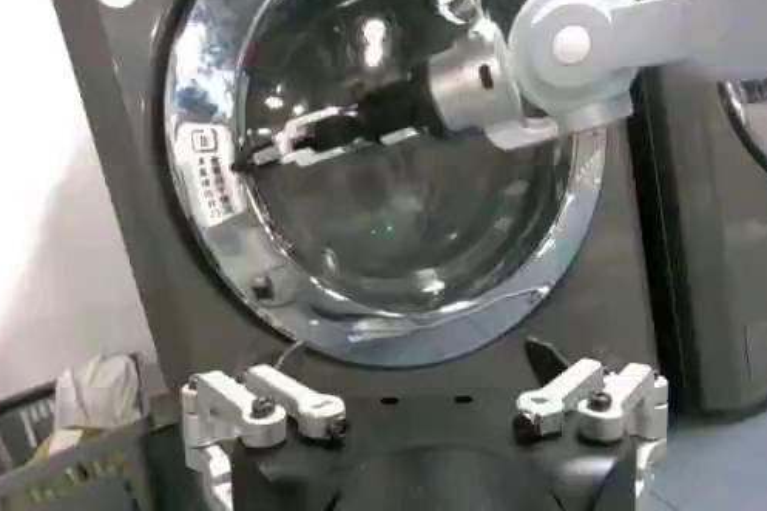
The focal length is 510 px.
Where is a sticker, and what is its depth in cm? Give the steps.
Location: (204, 141)
Edge pixels: (198, 123), (221, 223)
Span in the image = √((221 - 198)² + (223 - 123)²) = 103 px
Actual span ≈ 10.3 cm
Distance from the camera = focal length × actual span / span in the image = 510 × 10.3 / 103 = 51.0 cm
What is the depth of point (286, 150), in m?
0.42
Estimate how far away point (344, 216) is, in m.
0.62
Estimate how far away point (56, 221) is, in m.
1.22
